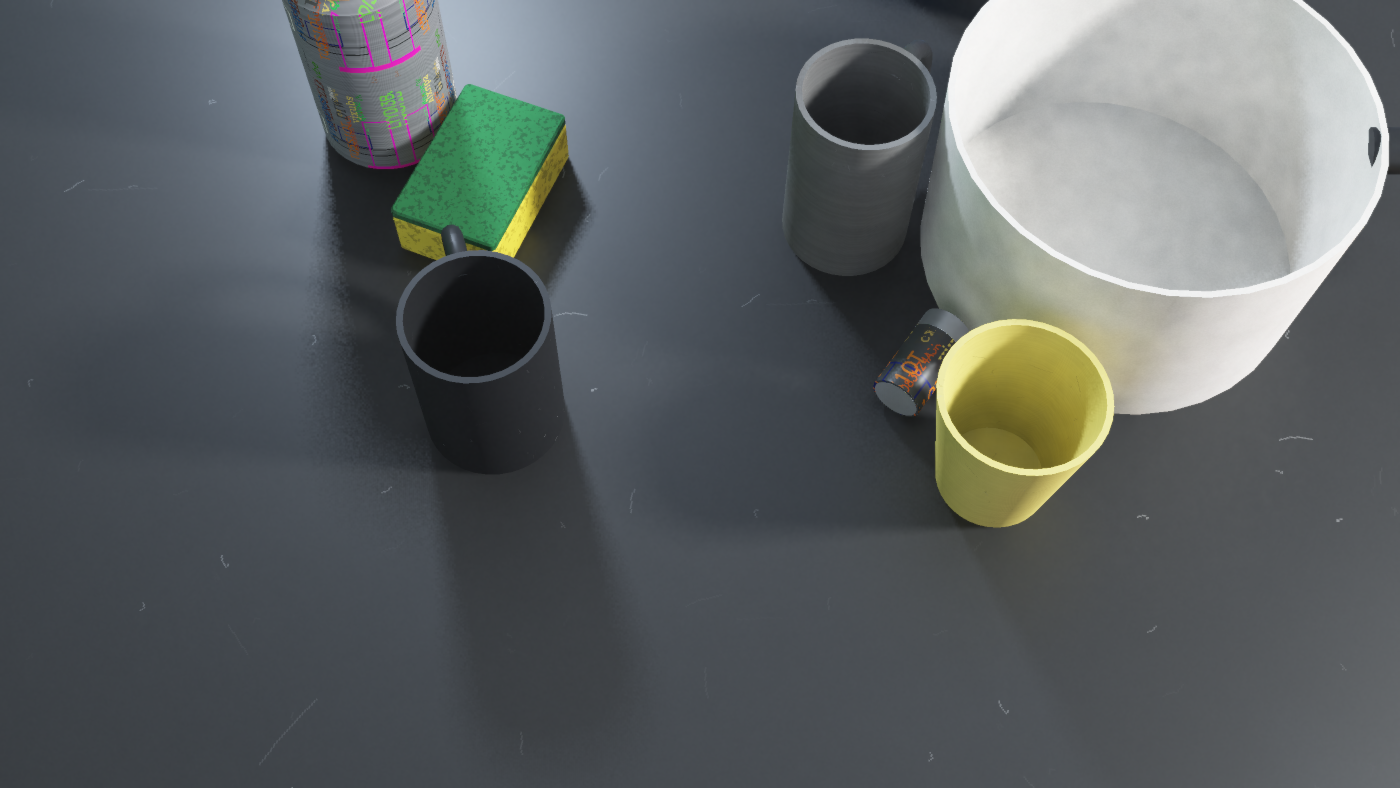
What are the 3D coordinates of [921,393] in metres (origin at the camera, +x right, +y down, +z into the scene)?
(0.106, 0.000, 0.743)

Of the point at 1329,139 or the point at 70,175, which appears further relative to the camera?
the point at 70,175

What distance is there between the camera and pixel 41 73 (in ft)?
2.81

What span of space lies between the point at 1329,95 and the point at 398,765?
1.763ft

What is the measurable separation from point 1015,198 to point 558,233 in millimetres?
242

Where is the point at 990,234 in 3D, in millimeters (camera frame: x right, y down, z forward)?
(131, -72, 697)

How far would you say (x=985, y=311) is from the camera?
74.3 cm

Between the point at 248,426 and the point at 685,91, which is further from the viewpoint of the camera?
the point at 685,91

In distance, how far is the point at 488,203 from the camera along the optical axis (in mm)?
775

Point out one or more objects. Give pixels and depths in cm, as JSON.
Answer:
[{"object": "cup", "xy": [1016, 418], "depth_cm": 74.4}, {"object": "sponge", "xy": [482, 174], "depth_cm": 78.4}]

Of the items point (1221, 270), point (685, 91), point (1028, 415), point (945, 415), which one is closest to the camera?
point (945, 415)

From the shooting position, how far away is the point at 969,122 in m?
0.81

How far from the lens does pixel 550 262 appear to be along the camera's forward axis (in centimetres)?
80.1

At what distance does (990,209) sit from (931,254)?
0.315 feet

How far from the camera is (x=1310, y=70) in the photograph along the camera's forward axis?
753mm

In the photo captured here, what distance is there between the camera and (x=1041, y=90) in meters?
0.83

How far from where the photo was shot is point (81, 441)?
749mm

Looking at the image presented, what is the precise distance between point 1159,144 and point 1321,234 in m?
0.11
